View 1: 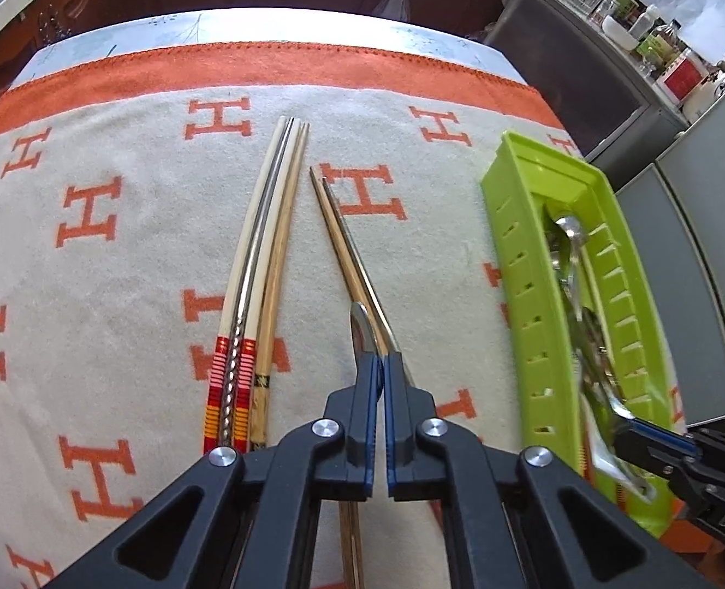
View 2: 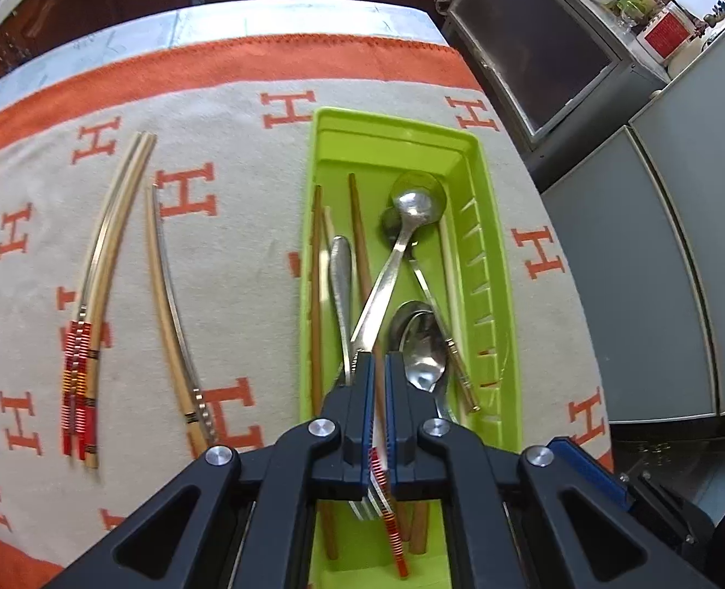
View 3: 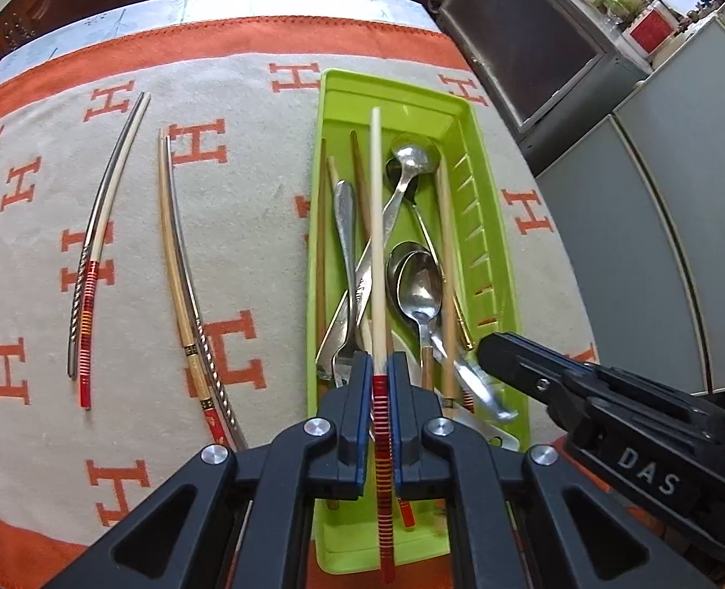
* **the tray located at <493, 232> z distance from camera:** 19.7 cm
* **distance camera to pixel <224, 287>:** 18.7 cm
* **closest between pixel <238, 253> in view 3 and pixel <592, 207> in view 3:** Pixel <238, 253> in view 3
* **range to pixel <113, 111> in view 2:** 20.2 cm
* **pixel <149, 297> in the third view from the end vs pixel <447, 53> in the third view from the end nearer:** Pixel <149, 297> in the third view from the end
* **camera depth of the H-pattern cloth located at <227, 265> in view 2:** 19.7 cm
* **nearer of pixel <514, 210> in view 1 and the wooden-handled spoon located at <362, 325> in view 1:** The wooden-handled spoon located at <362, 325> in view 1
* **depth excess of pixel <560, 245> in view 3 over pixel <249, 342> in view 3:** 8.4 cm
